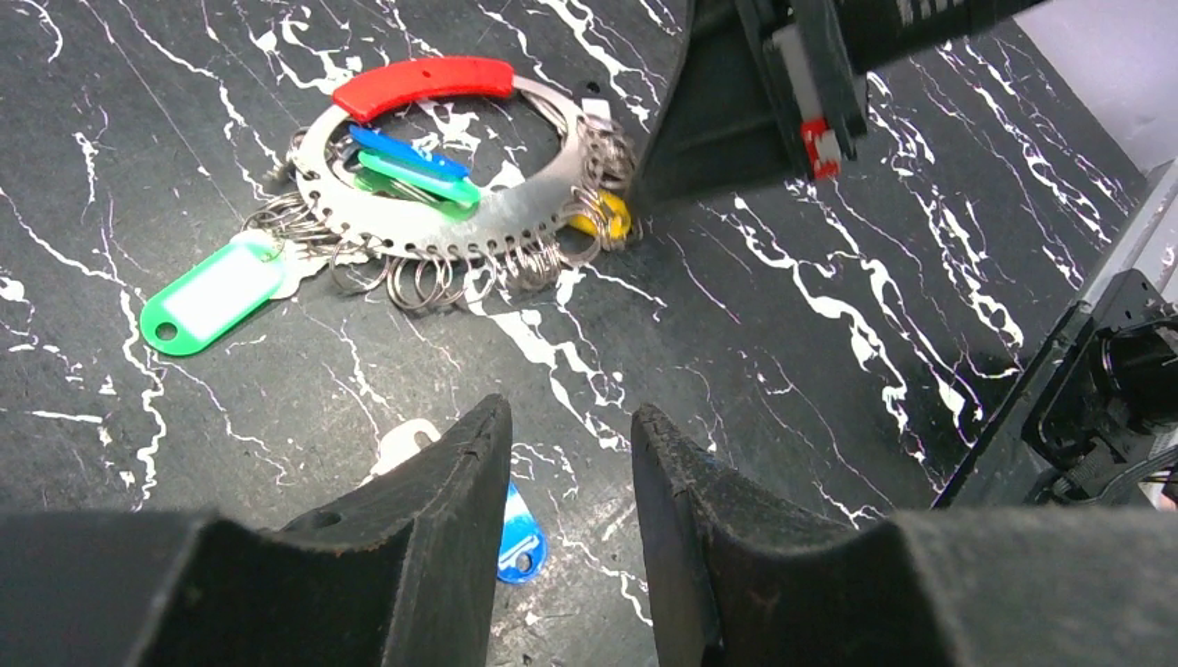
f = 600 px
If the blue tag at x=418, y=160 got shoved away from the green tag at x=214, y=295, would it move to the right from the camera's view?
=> yes
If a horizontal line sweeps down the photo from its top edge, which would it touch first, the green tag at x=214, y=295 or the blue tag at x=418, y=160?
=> the blue tag
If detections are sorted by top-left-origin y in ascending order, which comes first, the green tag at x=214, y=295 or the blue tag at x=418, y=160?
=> the blue tag
